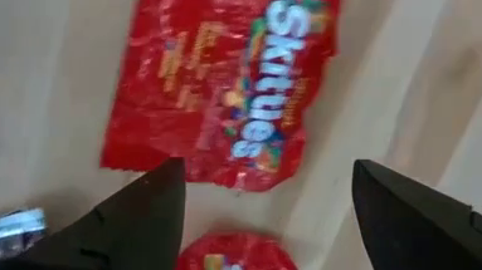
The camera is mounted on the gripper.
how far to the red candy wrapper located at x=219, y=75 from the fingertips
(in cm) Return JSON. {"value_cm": 4}
